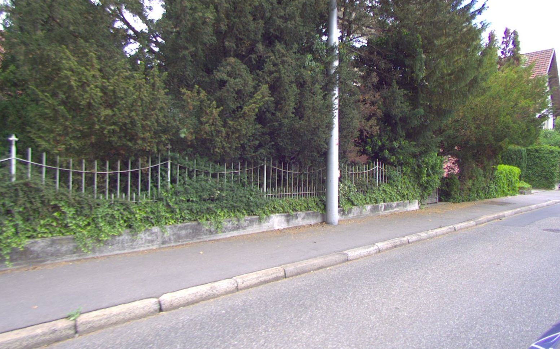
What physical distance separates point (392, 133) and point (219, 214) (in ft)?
23.8

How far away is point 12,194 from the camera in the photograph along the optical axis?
4.49 m

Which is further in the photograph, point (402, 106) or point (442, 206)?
point (442, 206)

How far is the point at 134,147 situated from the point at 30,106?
59.6 inches

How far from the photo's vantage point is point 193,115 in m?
6.70

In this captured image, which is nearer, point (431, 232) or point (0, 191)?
point (0, 191)

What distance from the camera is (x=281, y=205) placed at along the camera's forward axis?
7.82 m

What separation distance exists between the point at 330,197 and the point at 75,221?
5466mm

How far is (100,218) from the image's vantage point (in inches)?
204

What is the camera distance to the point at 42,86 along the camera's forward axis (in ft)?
15.7

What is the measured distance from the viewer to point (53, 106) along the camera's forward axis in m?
5.10

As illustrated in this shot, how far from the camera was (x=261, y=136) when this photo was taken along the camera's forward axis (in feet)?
24.3

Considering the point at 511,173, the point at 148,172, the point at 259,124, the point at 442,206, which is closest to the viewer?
the point at 148,172

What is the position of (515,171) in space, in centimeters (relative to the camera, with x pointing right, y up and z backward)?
(1225, 19, -1969)

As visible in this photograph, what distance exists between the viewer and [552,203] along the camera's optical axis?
55.4 ft

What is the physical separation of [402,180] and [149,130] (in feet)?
28.0

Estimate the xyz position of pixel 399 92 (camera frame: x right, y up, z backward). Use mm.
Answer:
(3506, 2318, -10788)

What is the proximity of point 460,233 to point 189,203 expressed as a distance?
6.37 metres

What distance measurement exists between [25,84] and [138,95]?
1554mm

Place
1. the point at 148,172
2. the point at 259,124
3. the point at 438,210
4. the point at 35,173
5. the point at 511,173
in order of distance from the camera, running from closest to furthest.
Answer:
the point at 35,173 → the point at 148,172 → the point at 259,124 → the point at 438,210 → the point at 511,173

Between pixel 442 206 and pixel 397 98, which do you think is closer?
pixel 397 98

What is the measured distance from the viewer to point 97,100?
18.4ft

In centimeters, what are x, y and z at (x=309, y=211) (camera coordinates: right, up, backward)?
(68, -82, -838)
